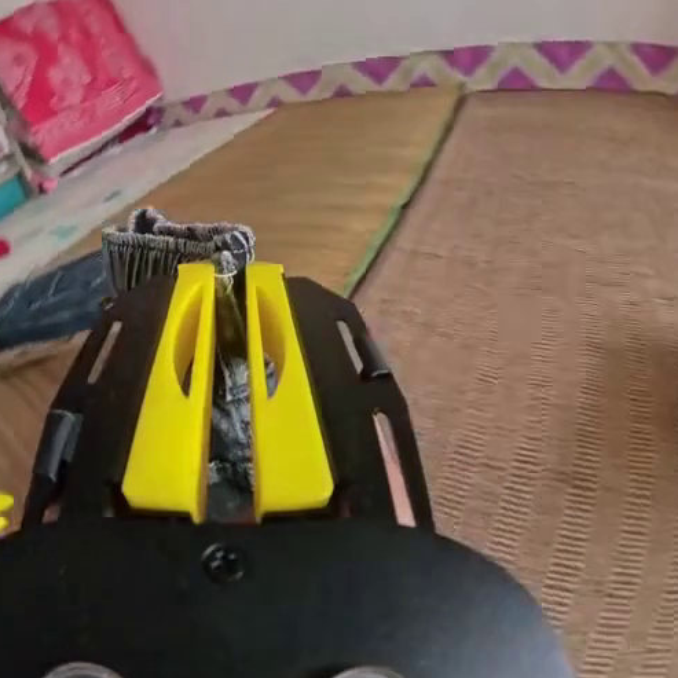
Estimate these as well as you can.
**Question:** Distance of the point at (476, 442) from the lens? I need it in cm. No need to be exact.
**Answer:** 48

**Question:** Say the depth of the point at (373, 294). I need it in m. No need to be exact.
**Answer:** 0.70

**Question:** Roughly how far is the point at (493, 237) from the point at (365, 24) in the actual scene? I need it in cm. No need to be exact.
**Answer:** 161

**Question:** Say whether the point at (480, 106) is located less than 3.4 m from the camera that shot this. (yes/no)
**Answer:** yes

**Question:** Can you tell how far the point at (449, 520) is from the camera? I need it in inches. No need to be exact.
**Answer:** 17

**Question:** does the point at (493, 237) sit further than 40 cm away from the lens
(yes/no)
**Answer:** yes

